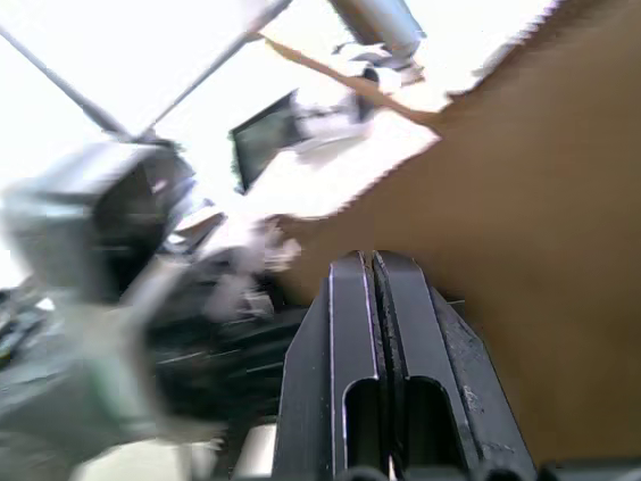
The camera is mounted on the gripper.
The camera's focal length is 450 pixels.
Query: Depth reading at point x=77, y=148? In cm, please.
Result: 12.5
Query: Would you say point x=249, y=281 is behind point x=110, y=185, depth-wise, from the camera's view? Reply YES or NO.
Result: YES
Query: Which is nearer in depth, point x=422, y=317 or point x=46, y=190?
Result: point x=422, y=317
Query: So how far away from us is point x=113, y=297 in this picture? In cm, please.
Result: 12.8
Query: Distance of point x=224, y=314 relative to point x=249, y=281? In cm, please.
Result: 1.5
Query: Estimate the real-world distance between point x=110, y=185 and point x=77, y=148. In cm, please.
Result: 2.0
